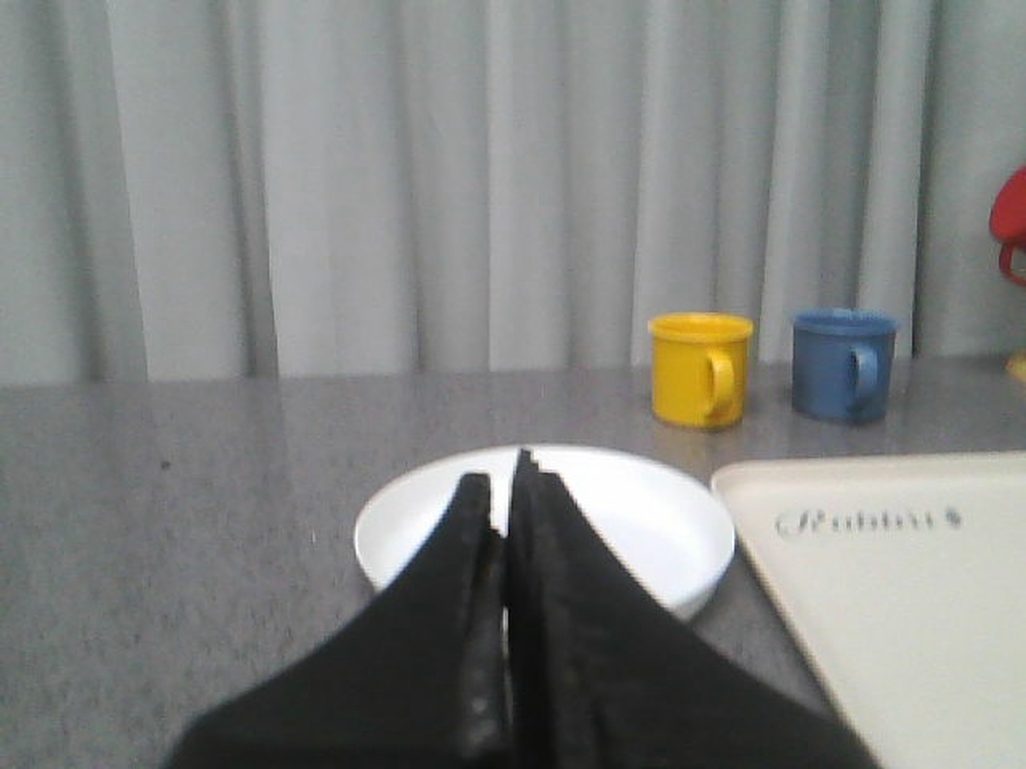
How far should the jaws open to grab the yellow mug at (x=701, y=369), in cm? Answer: My estimate is 6.7 cm.
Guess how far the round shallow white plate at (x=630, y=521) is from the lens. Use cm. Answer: I'd estimate 42.7 cm.
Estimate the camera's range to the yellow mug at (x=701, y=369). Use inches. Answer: 21.8 in from the camera.
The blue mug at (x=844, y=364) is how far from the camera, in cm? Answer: Around 56.1 cm.
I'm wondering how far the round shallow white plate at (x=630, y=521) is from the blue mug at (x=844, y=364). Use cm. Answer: About 23.3 cm, straight-line.
